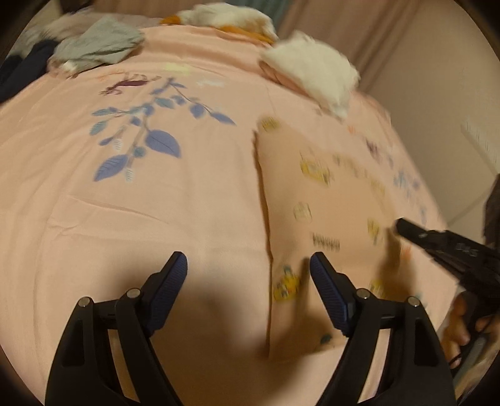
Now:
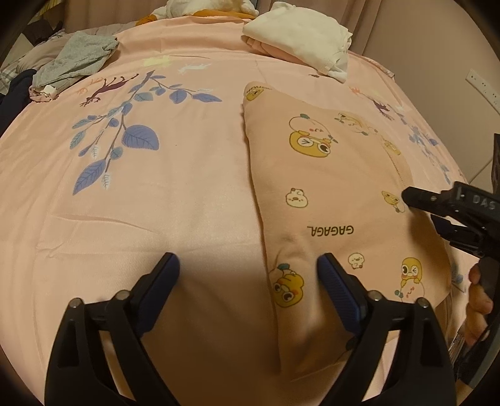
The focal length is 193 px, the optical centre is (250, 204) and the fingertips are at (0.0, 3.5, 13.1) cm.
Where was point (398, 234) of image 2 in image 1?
[374, 258]
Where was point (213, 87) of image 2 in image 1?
[229, 109]
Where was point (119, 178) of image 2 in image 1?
[142, 176]
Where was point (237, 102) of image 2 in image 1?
[249, 128]
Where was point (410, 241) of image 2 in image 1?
[383, 265]
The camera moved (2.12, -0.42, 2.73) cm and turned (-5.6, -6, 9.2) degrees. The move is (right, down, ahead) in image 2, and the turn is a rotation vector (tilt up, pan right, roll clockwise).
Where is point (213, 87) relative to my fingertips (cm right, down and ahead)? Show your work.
In image 1: (229, 109)
Lens distortion: too large to triangulate
Depth ~ 23.3 cm
Right of the camera ~ -5.2 cm
Down from the camera ~ -16.7 cm
From the fingertips = (right, down, depth) - fingertips = (-5.2, -16.7, 23.3) - (0.0, 3.5, 13.1) = (-5.2, -20.2, 10.2) cm
Between the fingers? no
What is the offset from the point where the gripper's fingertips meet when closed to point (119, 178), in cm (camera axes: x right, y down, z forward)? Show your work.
In image 1: (142, 176)
Lens distortion: too large to triangulate
Depth ~ 12.1 cm
Right of the camera ~ -9.9 cm
Down from the camera ~ -2.0 cm
From the fingertips = (right, down, depth) - fingertips = (-9.9, -2.0, 12.1) - (0.0, 3.5, 13.1) = (-9.9, -5.5, -1.0) cm
Between the fingers? no
